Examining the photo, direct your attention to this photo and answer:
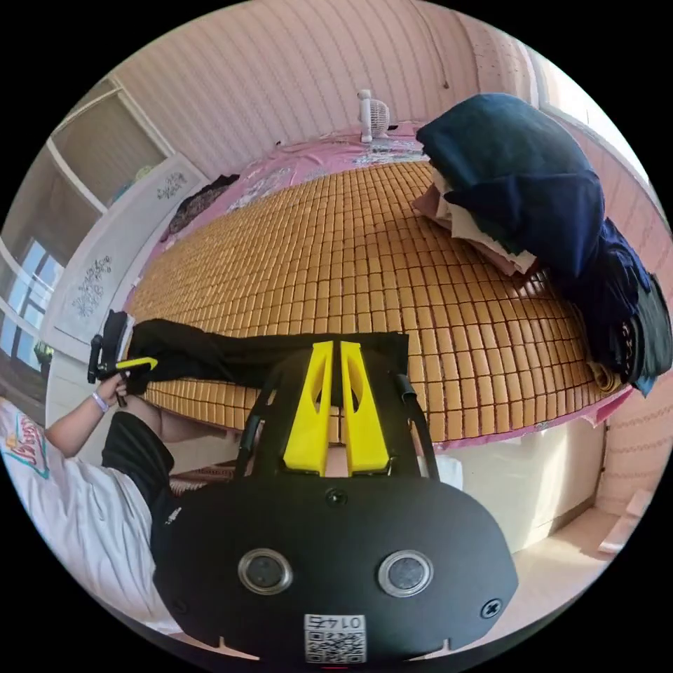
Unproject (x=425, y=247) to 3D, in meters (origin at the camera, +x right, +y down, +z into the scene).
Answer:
(0.144, -0.159, 0.285)

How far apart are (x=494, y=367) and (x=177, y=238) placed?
4.258 feet

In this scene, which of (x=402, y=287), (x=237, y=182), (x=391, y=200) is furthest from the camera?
(x=237, y=182)

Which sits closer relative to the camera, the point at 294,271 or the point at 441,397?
the point at 441,397

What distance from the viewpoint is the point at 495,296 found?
224 millimetres

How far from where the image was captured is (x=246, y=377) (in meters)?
0.277

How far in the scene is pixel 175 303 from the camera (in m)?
0.444

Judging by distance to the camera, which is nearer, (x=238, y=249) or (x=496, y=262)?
(x=496, y=262)

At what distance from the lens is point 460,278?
0.249 metres

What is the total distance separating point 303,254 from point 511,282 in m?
0.361

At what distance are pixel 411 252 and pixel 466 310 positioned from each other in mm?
129

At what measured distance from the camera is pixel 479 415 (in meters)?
0.182

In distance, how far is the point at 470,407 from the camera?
0.617 ft

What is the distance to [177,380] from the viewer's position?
325mm

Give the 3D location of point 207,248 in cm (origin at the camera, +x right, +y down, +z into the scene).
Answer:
(-43.0, -31.1, 51.7)

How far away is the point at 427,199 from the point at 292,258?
0.278 meters

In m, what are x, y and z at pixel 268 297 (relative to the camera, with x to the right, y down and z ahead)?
(-0.125, -0.081, 0.330)

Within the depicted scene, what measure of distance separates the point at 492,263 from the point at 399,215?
19.9 cm

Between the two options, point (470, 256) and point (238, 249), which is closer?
point (470, 256)

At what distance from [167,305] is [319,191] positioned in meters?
0.558

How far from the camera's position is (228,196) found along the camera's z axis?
0.726 m

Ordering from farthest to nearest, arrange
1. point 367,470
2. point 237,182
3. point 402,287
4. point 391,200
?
point 237,182 > point 391,200 > point 402,287 > point 367,470

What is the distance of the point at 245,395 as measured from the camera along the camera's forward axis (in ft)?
0.884
